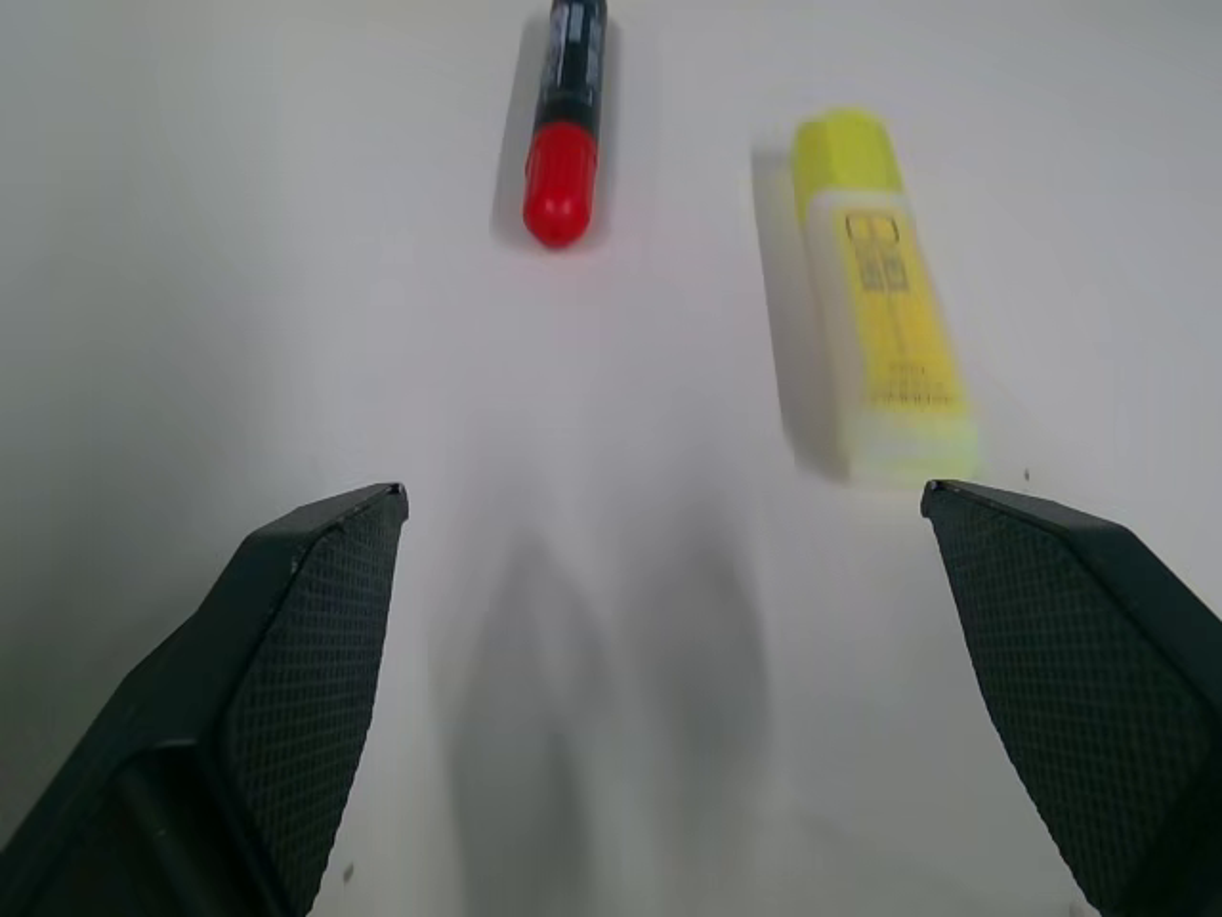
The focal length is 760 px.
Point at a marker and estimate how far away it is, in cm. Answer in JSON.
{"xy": [568, 115], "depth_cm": 20.1}
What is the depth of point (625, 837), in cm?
12.3
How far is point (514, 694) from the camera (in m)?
0.135
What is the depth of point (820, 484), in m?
0.166
